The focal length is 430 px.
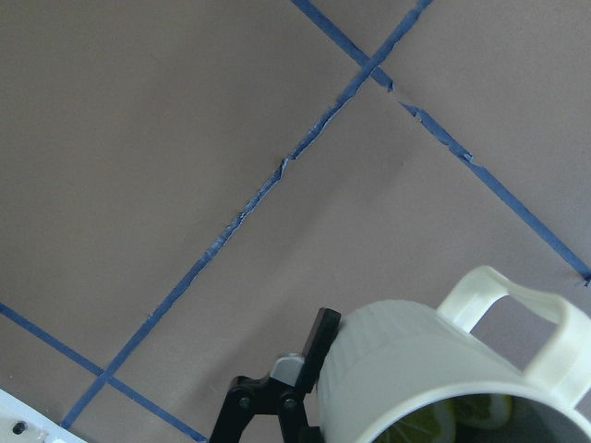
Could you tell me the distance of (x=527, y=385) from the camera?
15.1 centimetres

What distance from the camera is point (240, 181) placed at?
39.0 centimetres

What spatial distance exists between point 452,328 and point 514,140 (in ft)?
0.875

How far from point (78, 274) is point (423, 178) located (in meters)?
0.335

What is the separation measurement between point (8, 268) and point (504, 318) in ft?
1.595

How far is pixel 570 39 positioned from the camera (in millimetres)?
369

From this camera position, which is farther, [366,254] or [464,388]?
[366,254]

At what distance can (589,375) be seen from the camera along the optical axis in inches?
6.18

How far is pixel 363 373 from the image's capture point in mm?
157

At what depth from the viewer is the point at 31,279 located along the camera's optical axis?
1.332 feet

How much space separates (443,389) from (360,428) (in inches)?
1.15

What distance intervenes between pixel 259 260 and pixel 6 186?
0.235m

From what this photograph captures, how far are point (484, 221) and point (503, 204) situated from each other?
2.3cm

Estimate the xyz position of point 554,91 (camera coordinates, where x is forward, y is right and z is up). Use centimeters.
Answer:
(38.0, 22.9, 11.7)

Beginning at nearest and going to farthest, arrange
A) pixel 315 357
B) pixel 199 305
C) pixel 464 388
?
pixel 464 388 < pixel 315 357 < pixel 199 305

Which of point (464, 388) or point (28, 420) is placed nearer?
point (464, 388)

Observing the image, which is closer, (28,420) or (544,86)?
(544,86)

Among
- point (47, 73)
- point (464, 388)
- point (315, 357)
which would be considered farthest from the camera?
point (47, 73)

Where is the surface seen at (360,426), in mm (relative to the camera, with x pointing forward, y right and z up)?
(133, 20, -63)

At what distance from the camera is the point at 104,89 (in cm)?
36.5

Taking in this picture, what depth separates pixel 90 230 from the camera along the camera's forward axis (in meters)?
0.396

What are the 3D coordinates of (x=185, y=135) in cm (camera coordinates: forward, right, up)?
(37.7, -9.7, 7.8)

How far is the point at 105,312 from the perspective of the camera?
0.418 metres
